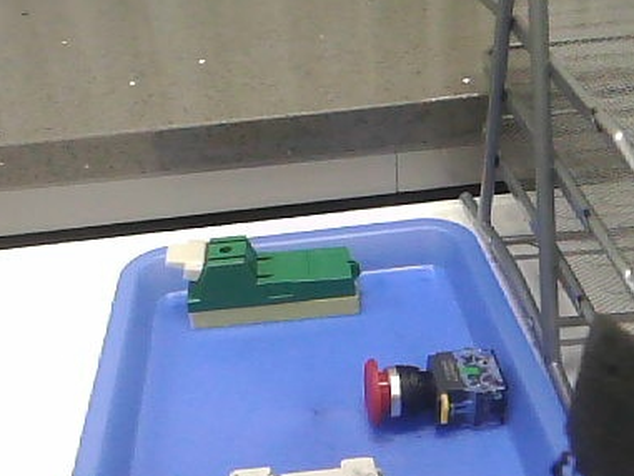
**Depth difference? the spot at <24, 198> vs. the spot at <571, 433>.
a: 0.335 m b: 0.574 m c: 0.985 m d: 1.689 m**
b

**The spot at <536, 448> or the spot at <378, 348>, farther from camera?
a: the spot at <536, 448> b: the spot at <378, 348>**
b

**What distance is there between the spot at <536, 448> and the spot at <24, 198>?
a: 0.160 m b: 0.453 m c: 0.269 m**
b

